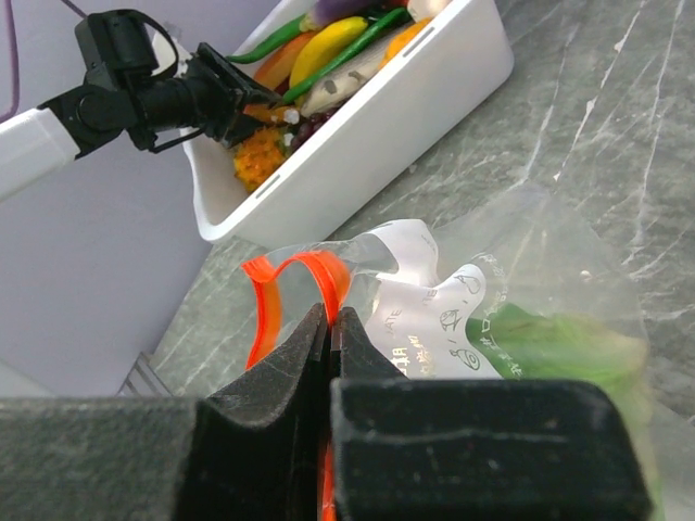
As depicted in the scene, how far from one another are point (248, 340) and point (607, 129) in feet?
1.635

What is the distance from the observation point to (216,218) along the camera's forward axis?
569 mm

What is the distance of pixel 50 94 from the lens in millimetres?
613

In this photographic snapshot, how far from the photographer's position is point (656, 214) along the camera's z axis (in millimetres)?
395

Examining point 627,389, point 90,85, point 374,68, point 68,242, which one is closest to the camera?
point 627,389

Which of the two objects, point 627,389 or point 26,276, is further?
point 26,276

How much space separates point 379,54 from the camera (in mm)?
560

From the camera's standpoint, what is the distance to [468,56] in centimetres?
48.3

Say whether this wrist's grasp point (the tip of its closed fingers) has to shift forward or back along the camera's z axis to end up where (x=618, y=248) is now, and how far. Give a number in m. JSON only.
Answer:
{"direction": "forward", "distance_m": 0.254}

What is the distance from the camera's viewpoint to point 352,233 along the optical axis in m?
0.608

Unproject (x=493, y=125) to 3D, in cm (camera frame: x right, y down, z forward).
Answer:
(16.7, -15.5, 53.6)

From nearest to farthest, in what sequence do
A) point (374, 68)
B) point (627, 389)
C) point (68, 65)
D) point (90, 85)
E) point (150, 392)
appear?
point (627, 389) → point (90, 85) → point (374, 68) → point (68, 65) → point (150, 392)

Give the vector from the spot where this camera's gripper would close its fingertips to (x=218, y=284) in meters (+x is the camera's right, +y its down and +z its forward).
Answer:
(-0.199, 0.020, 0.597)

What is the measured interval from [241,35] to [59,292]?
48.7cm

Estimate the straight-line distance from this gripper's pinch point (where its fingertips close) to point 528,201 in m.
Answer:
0.369

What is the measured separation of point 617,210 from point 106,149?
65.4 centimetres

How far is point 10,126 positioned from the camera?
0.413 metres

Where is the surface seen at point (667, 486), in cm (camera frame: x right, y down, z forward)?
(22.2, 15.7, 32.2)

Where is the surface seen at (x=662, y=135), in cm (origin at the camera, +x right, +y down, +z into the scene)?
(28.4, -11.3, 41.6)

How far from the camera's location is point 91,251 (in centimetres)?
70.3

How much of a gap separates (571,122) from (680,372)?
0.263m

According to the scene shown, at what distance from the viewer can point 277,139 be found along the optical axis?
636 millimetres

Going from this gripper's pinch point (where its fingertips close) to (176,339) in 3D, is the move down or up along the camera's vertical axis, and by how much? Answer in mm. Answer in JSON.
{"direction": "down", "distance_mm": 109}

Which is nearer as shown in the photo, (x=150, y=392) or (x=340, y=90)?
(x=340, y=90)

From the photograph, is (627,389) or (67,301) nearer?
(627,389)

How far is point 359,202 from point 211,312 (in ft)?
1.005

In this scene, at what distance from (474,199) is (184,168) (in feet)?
1.566
